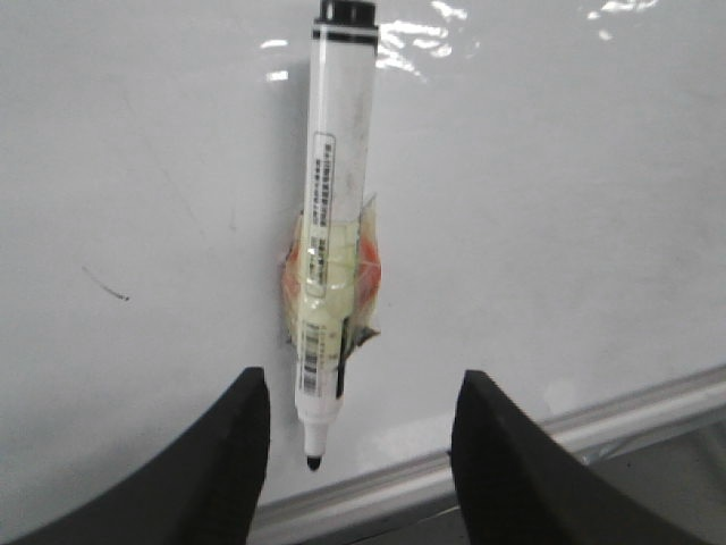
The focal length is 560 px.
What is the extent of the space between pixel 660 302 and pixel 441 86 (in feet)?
0.408

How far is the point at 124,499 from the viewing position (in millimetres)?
68

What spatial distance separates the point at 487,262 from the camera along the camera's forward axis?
0.188 meters

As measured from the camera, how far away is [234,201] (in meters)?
0.159

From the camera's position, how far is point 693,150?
0.192m

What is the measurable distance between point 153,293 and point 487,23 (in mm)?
122

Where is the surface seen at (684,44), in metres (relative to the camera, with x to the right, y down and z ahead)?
(0.100, -0.064, 0.176)

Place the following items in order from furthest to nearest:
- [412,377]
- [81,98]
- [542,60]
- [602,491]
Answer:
[412,377]
[542,60]
[81,98]
[602,491]

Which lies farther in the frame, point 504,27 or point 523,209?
point 523,209

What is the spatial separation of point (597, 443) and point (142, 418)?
0.174m

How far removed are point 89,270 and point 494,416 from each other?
0.119 meters

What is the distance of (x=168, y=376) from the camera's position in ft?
0.571

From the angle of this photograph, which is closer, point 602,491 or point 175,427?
point 602,491

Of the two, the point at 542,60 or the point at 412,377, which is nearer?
the point at 542,60

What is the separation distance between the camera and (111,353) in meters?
0.167

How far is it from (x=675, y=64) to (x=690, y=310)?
97mm

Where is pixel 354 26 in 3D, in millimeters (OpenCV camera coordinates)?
(-2, -49, 123)

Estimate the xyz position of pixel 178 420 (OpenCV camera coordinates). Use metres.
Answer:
(-0.059, 0.055, 0.180)

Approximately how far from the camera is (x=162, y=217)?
0.513 feet

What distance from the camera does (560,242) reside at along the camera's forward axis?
0.633ft

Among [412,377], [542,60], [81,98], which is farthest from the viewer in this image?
[412,377]

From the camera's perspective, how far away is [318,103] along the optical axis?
13.0 centimetres

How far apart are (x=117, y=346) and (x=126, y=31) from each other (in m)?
0.088
